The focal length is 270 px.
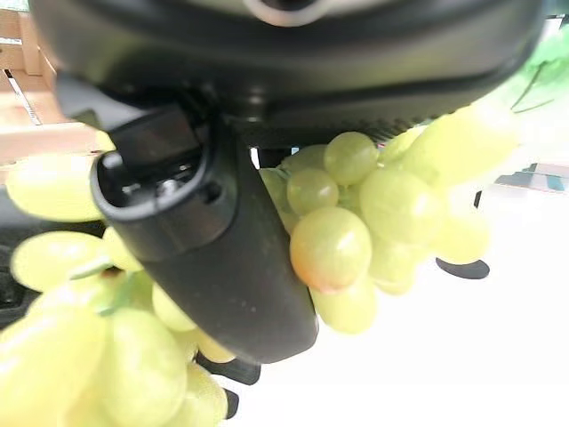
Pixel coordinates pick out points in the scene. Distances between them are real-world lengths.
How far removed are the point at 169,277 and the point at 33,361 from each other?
0.133 feet

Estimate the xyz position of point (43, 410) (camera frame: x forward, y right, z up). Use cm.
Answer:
(6.6, -6.2, -4.9)

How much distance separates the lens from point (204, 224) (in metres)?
0.058

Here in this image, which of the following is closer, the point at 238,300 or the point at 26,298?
the point at 238,300

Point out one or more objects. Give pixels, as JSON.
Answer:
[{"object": "grapes", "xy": [338, 241]}]

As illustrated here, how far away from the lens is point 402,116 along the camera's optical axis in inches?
2.59

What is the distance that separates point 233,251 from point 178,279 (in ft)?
0.052

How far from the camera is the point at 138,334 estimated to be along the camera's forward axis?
0.082 metres

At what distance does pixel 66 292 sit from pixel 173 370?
4.2 centimetres

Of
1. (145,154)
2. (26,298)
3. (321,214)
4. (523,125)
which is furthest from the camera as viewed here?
(523,125)

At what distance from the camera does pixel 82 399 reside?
0.075 meters

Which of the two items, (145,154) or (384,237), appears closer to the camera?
(145,154)

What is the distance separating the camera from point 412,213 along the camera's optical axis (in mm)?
74

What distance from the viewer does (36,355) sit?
66 millimetres

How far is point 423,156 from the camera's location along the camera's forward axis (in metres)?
0.079

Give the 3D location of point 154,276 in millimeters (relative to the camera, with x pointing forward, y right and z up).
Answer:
(67, -33, -14)

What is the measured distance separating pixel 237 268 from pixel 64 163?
0.072 m

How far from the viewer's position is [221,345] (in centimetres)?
9.3
